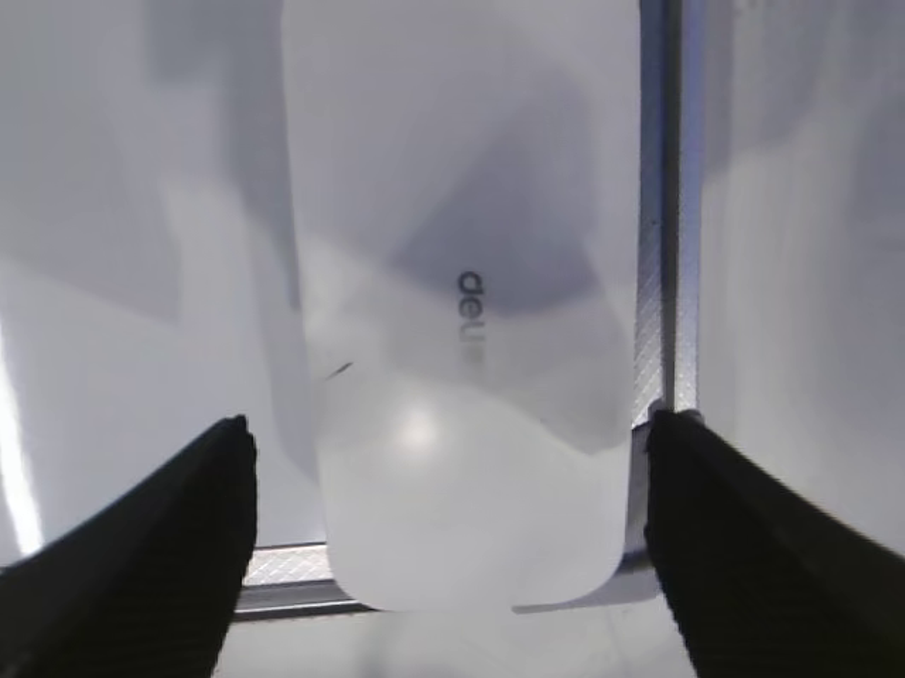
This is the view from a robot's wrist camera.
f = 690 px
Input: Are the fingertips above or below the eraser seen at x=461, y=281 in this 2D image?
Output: In the 2D image, the fingertips are below the eraser seen at x=461, y=281.
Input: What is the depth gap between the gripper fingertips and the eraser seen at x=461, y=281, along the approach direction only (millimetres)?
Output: 15 millimetres in the pointing direction.
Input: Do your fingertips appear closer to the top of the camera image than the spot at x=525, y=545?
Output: Yes.
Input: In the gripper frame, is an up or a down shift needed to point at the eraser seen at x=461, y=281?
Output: It's up in the gripper's frame.
